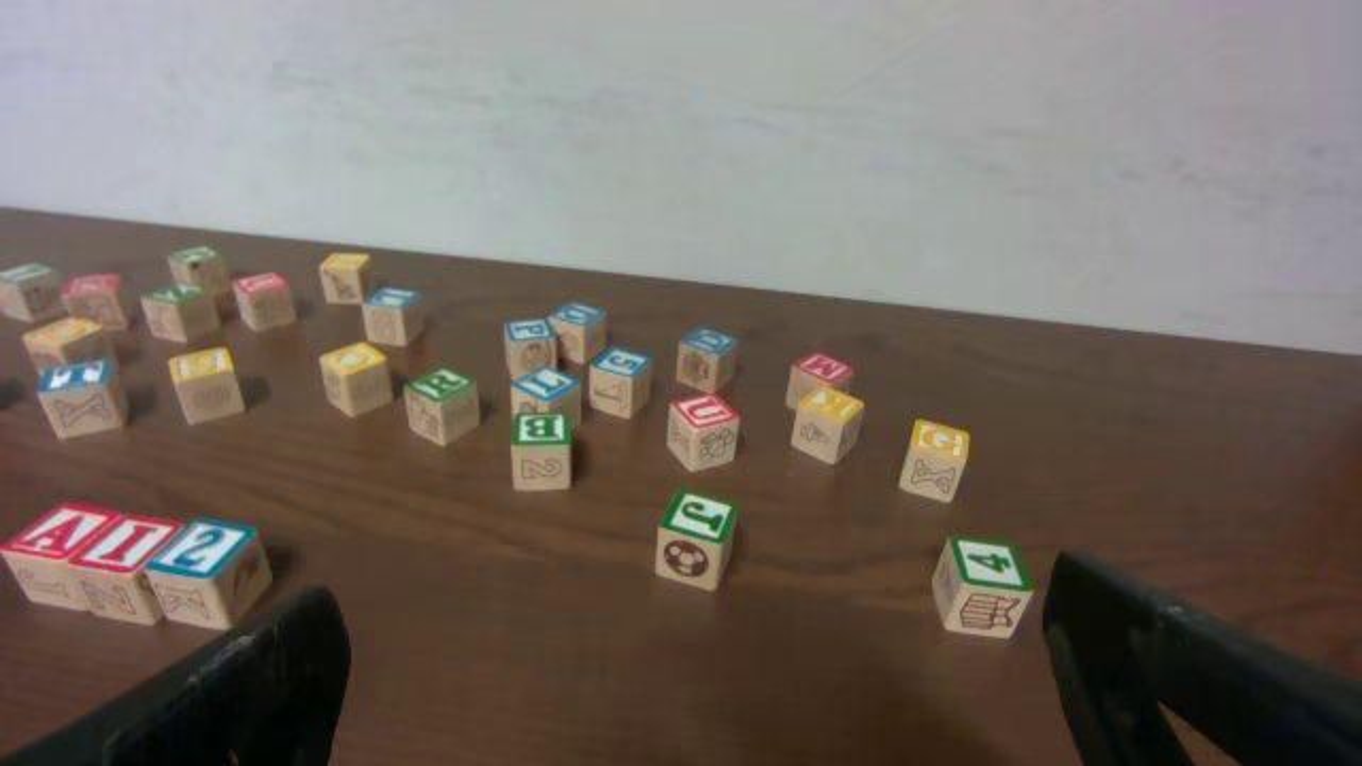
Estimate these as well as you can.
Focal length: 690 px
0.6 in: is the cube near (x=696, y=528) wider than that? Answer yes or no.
Yes

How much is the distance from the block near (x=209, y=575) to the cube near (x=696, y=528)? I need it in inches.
7.7

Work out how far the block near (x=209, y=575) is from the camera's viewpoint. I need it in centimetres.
26.7

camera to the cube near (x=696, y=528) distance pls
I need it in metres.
0.311

